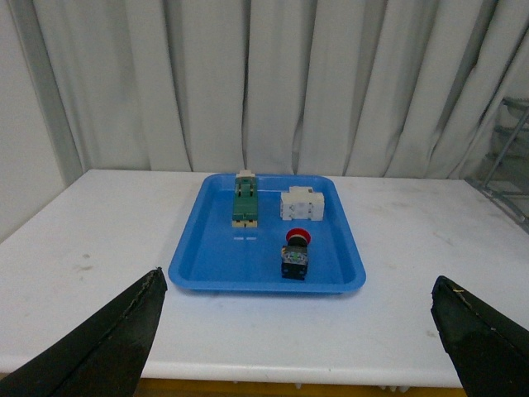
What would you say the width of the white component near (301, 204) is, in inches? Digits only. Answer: 3.0
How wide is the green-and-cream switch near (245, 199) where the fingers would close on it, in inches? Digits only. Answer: 1.6
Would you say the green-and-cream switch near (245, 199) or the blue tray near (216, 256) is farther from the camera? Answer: green-and-cream switch
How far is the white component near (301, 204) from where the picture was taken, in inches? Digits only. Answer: 23.0
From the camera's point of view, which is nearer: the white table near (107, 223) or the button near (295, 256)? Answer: button
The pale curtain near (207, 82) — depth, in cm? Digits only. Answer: 64.1
